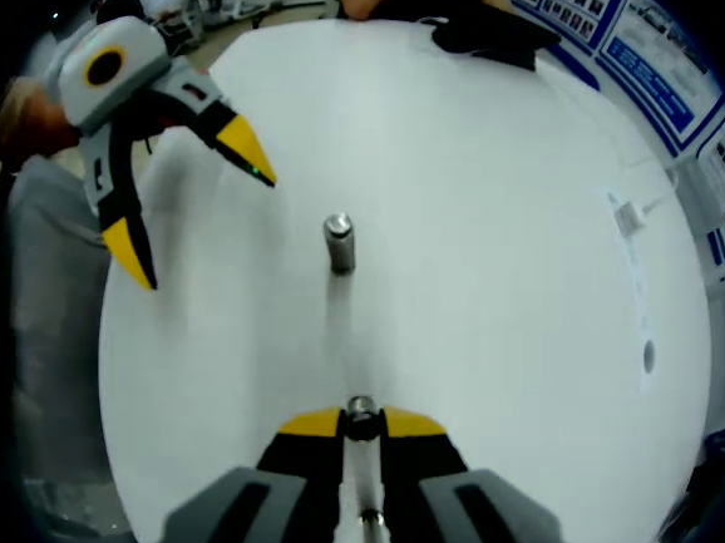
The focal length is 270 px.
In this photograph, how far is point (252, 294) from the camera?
169 millimetres

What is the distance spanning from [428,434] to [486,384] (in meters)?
0.102

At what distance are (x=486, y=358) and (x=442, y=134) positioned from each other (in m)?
0.206

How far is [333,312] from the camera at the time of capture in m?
0.167

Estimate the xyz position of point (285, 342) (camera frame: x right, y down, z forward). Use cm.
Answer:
(-4.9, 4.5, 15.9)

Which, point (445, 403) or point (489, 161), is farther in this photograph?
point (489, 161)

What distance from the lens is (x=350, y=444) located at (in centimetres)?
13.9

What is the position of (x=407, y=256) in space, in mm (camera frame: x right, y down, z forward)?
(31, -11, 182)

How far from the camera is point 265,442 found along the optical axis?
136 mm

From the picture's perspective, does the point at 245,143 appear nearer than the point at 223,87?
Yes

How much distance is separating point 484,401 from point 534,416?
51mm

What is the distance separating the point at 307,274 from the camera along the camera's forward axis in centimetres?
17.5

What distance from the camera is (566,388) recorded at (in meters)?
0.151

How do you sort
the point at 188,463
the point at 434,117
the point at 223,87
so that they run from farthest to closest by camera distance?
the point at 223,87 > the point at 434,117 > the point at 188,463

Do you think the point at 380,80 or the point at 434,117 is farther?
the point at 380,80

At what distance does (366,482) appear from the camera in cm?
13.0

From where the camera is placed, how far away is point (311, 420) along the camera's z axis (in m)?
0.084

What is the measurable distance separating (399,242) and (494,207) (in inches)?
3.72

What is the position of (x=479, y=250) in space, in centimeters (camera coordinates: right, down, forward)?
(8.9, -1.7, 18.6)

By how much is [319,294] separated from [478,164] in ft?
0.607

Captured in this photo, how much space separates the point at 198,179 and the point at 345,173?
13.8 centimetres

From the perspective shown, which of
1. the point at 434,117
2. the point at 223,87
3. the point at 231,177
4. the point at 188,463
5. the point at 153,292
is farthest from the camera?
the point at 223,87

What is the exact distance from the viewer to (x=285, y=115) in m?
0.231
